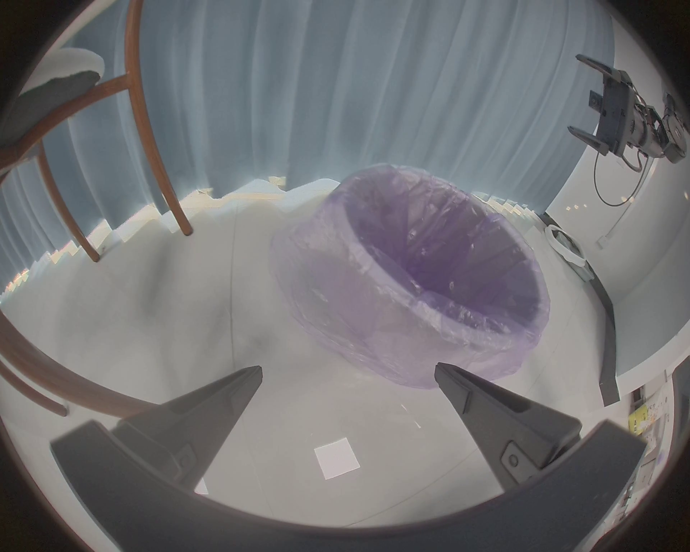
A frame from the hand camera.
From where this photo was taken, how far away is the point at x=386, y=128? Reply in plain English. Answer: The camera is 19.9 inches from the point at x=386, y=128.
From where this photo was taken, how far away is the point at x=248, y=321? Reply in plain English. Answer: The camera is 12.1 inches from the point at x=248, y=321.
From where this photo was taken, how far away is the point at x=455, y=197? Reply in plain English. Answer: The camera is 9.0 inches from the point at x=455, y=197.
